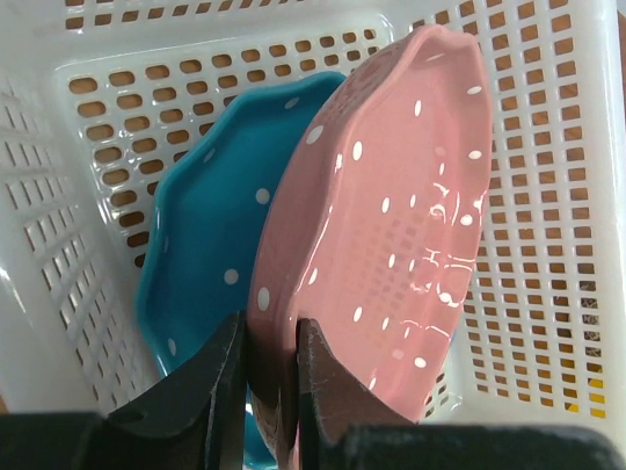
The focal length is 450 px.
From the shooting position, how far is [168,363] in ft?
0.631

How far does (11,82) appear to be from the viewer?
13.6cm

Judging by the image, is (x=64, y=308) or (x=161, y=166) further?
(x=161, y=166)

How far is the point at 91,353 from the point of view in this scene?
11.8 cm

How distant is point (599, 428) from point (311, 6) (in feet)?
0.959

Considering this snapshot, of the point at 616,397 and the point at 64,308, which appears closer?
the point at 64,308

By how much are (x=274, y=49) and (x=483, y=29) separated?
0.359 ft

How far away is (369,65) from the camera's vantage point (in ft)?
0.442

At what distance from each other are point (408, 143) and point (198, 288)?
11.0 centimetres

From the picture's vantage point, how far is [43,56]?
16.6 centimetres

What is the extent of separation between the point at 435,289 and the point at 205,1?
0.178m

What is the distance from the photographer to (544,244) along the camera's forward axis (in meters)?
0.258

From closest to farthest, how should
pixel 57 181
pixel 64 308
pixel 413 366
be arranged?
pixel 64 308 → pixel 57 181 → pixel 413 366

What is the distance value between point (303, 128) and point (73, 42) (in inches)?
4.06

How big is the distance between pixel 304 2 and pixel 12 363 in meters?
0.200

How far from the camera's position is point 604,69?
0.215 meters

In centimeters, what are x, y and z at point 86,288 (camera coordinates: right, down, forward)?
(-7.2, 1.7, 14.1)

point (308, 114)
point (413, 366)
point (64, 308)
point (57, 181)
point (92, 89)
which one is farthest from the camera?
point (413, 366)

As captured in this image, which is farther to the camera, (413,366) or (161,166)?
(413,366)

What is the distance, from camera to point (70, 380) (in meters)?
0.097

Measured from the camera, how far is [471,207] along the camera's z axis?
24.4 cm

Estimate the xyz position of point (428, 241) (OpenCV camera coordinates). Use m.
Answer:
(0.058, 0.004, 0.231)

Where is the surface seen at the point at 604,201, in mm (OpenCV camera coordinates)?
(148, -17, 232)
